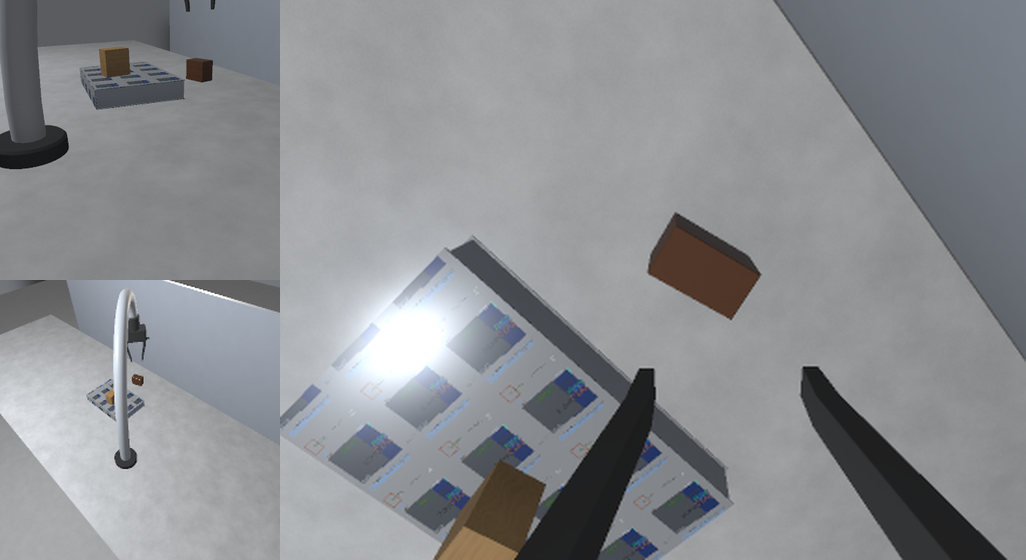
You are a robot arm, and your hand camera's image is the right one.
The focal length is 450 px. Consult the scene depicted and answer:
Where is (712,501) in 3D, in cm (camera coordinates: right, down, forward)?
(4.1, 14.8, 29.4)

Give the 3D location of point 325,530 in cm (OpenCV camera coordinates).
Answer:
(-24.3, 18.9, 35.6)

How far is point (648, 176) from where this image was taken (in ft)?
0.88

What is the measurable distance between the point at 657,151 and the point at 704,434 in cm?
19.8

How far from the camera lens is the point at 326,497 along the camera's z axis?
0.35 meters

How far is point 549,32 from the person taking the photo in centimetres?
24.9

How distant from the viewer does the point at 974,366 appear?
0.969 feet

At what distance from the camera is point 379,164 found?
0.27 m

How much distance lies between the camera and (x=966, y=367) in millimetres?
296

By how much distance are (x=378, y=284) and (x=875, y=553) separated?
1.379ft

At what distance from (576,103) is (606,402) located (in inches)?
6.89

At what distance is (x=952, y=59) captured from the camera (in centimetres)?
49.5

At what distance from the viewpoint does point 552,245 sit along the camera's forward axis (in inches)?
11.15

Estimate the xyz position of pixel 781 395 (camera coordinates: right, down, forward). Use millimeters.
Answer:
(91, 82, 308)

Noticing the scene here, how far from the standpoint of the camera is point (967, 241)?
80.8cm
